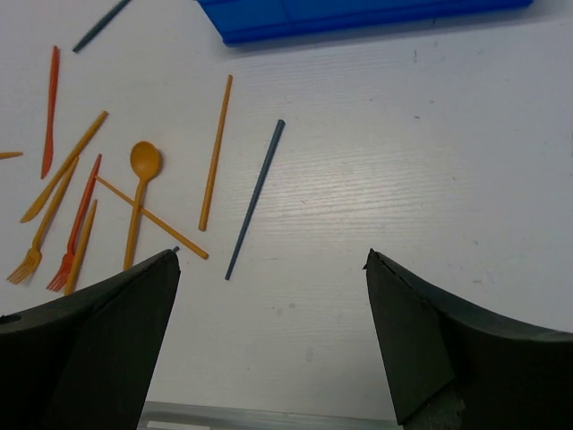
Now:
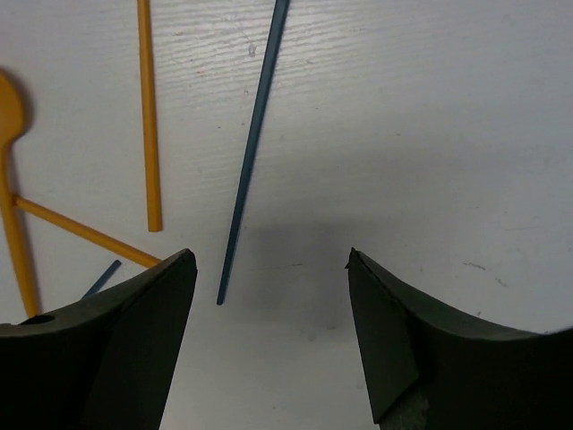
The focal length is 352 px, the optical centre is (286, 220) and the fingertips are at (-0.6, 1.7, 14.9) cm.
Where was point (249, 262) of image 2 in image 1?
[248, 253]
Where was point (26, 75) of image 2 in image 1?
[165, 152]
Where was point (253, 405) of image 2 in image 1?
[234, 363]
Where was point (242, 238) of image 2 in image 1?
[246, 238]
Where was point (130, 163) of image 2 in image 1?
[199, 194]
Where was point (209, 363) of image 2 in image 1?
[210, 323]
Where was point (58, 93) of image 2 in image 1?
[176, 160]
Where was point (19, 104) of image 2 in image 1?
[157, 163]
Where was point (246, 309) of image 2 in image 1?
[241, 287]
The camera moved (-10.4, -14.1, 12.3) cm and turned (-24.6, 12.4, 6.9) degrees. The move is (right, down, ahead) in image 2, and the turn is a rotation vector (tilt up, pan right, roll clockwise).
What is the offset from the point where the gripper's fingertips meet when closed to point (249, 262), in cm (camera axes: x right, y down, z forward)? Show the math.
Match in image 1: (248, 253)
Lens distortion: small
Corrected for the turn = (248, 253) rotated by (24.6, -12.4, -6.9) degrees = (157, 105)
Parallax in y = 105 - 262 = -157 px
Pixels from centre = 105 - 220 = -115 px
Depth = (focal length * move down - pixels from centre * move ahead) / parallax = (352 * (-14.1) - (-115) * 12.3) / (-157) = (-4963.2 - (-1414.5)) / (-157) = -3548.7 / (-157) = 22.6 cm
Right of the camera = (x - centre x) * depth / focal length = (249 - 286) * 22.6 / 352 = -2.4 cm
Down from the camera = (y - centre y) * depth / focal length = (262 - 220) * 22.6 / 352 = 2.7 cm
From the fingertips = (right, down, depth) - fingertips = (-2.4, 2.7, 22.6) - (-0.6, 1.7, 14.9) = (-1.8, 1.0, 7.7) cm
If I closed now, would that point be between the fingertips? no
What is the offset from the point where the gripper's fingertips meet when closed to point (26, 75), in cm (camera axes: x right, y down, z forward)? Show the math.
Match in image 1: (165, 152)
Lens distortion: small
Corrected for the turn = (165, 152) rotated by (24.6, -12.4, -6.9) degrees = (11, -26)
Parallax in y = -26 - 75 = -101 px
Pixels from centre = -26 - 220 = -246 px
Depth = (focal length * move down - pixels from centre * move ahead) / parallax = (352 * (-14.1) - (-246) * 12.3) / (-101) = (-4963.2 - (-3025.8)) / (-101) = -1937.4 / (-101) = 19.2 cm
Right of the camera ≈ -14.4 cm
Down from the camera ≈ -8.0 cm
From the fingertips = (right, down, depth) - fingertips = (-14.4, -8.0, 19.2) - (-0.6, 1.7, 14.9) = (-13.8, -9.7, 4.3) cm
If I closed now, would that point be between the fingertips? no
